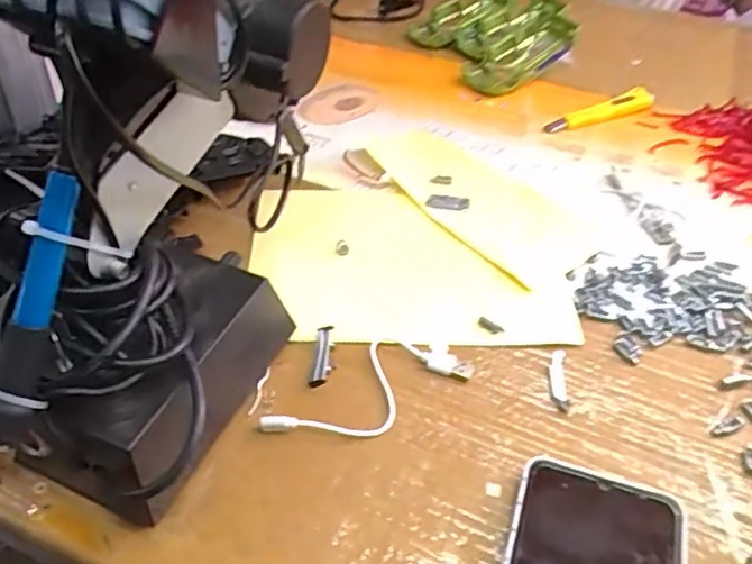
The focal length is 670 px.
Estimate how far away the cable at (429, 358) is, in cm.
38.0
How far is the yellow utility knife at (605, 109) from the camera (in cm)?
64.0
